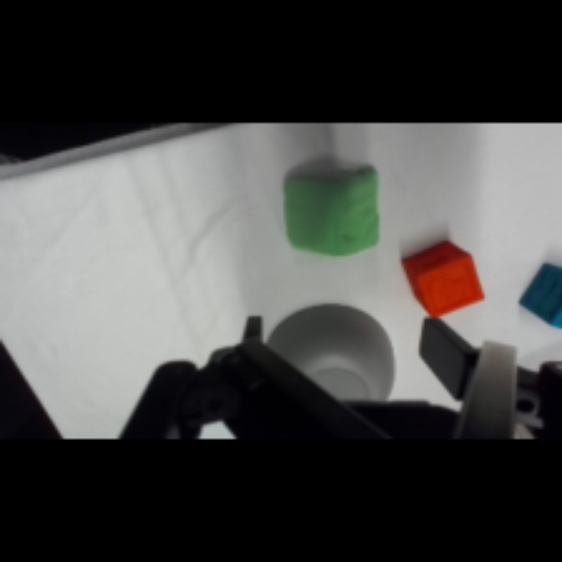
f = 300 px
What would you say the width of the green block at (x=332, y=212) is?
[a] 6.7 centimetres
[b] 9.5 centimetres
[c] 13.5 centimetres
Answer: b
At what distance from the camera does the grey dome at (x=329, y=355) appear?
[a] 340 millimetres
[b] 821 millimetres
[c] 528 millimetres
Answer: a
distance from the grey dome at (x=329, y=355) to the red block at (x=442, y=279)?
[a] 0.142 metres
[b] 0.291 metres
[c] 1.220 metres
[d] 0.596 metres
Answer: a
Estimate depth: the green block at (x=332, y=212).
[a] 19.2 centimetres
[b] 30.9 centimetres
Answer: b
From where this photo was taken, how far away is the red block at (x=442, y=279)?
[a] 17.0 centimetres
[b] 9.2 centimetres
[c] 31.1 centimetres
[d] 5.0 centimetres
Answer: c
